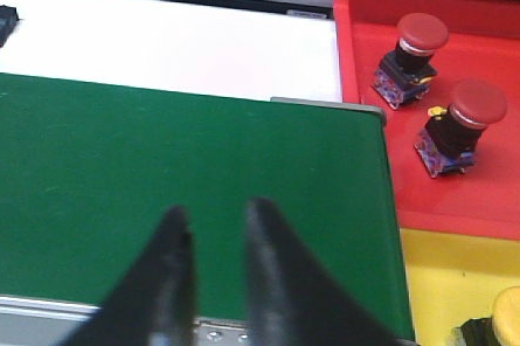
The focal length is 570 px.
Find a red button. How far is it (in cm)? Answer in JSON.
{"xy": [420, 29], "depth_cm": 43.6}
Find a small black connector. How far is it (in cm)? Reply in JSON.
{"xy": [4, 18], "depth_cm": 50.8}
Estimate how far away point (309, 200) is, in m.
0.34
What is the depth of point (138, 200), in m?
0.33
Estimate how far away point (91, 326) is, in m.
0.07
